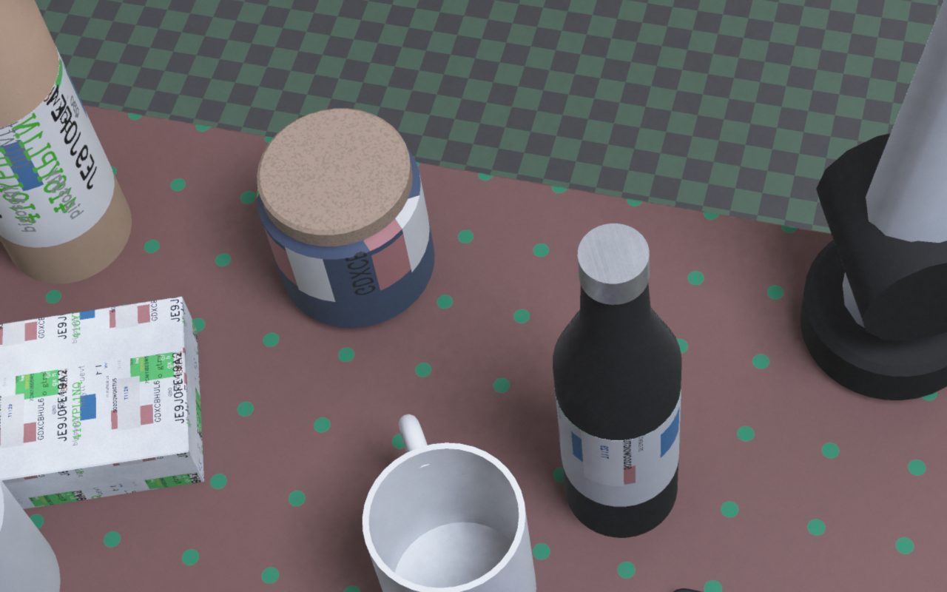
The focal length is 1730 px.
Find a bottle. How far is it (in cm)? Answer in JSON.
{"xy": [618, 391], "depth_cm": 78.1}
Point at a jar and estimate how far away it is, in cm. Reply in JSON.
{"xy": [345, 217], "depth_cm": 90.9}
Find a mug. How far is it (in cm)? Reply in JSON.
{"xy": [447, 521], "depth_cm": 91.4}
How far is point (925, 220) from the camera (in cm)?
82.4
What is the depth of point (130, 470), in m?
0.924
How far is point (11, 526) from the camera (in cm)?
85.2
